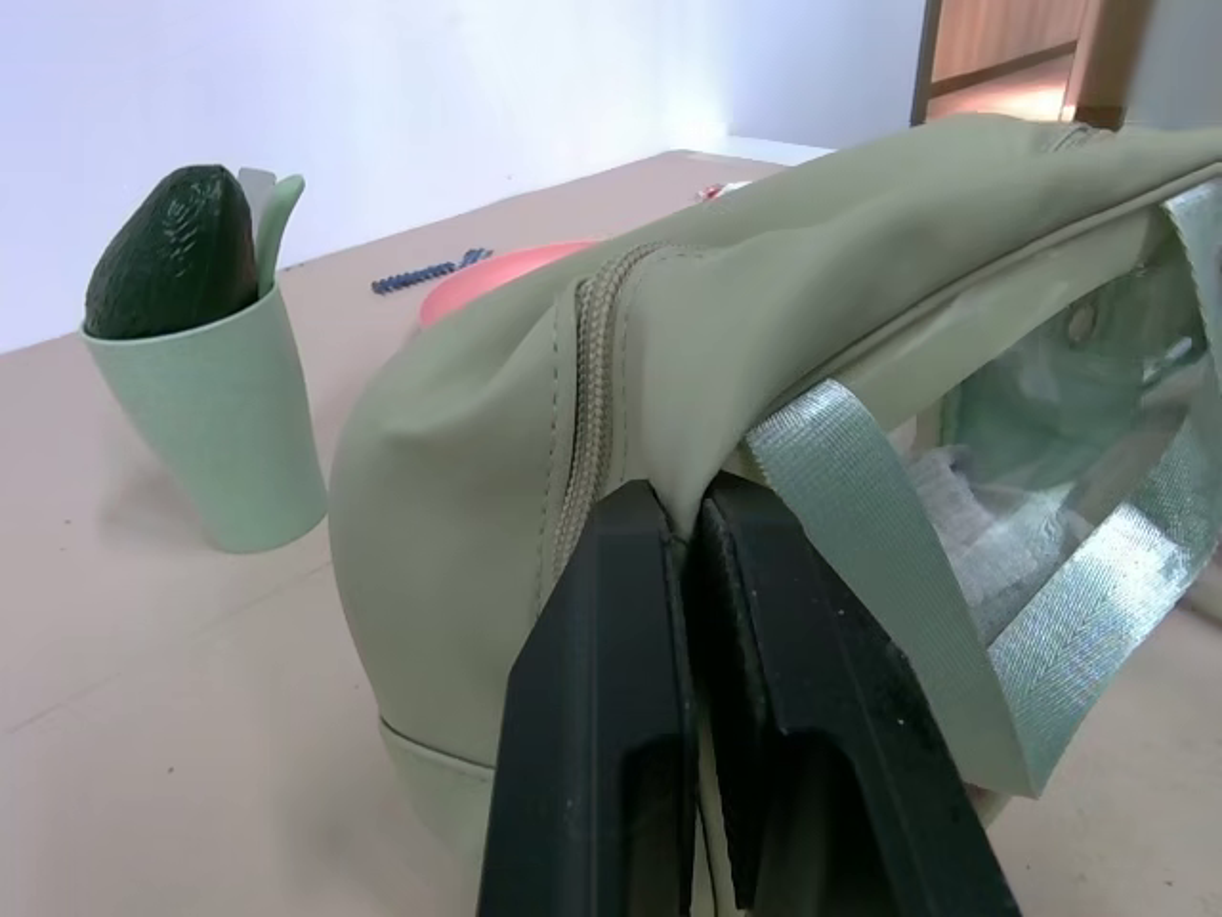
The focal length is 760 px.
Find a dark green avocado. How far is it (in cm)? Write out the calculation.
Pixel: (172, 247)
Opposite edges: (98, 262), (253, 239)
Span in the image = √((253 − 98)² + (262 − 239)²) = 157 px
Real span ≈ 5.5 cm
Depth = focal length × real span ÷ span in the image = 760 × 5.5 ÷ 157 = 26.6 cm
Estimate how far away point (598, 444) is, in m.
0.109
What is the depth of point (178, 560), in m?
0.319
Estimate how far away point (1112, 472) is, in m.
0.175
